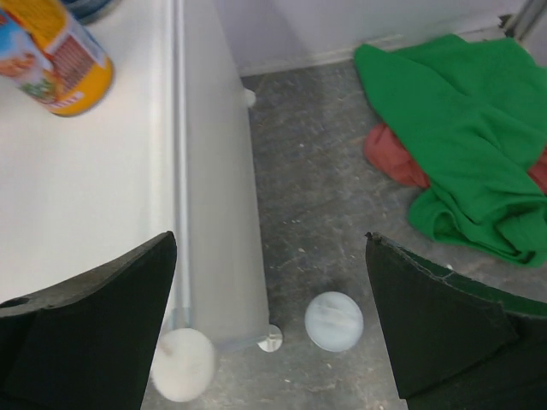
### Sorting the image centre and the colourful can at [52, 59] by x ascending, which comes first, the centre or the object?
(1) the centre
(2) the object
(2) the object

### Suppose two grippers wait at opposite side edges of the image. Which one, right or left, has the shorter reach to the blue can at [88, 12]?
(1) right
(2) left
(2) left

### If this photo were mirrored left to right, would the colourful can at [52, 59] end up on the left half?
(1) yes
(2) no
(2) no

